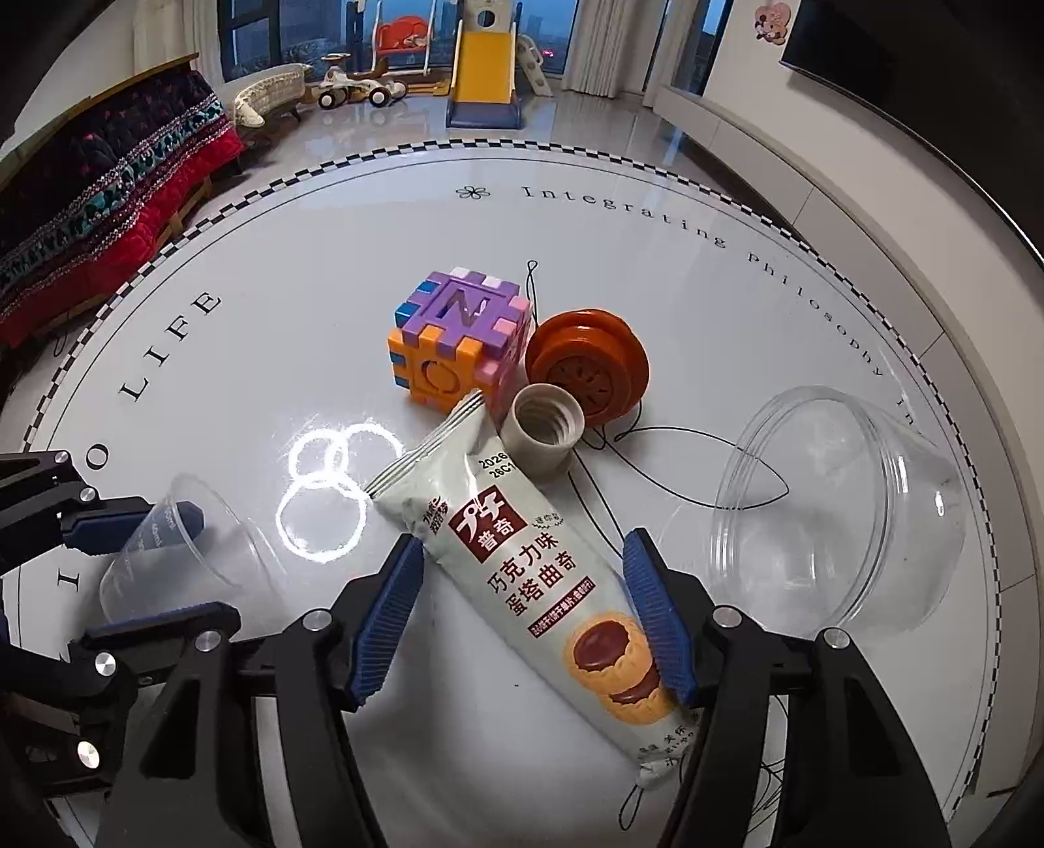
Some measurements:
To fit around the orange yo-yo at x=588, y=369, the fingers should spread 3.1 centimetres.
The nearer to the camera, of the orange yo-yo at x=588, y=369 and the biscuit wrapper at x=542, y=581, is the biscuit wrapper.
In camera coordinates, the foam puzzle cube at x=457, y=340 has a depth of 12.1 centimetres.
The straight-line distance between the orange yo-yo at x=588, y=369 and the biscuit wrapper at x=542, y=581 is 7.0 centimetres.
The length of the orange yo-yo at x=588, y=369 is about 4.4 centimetres.
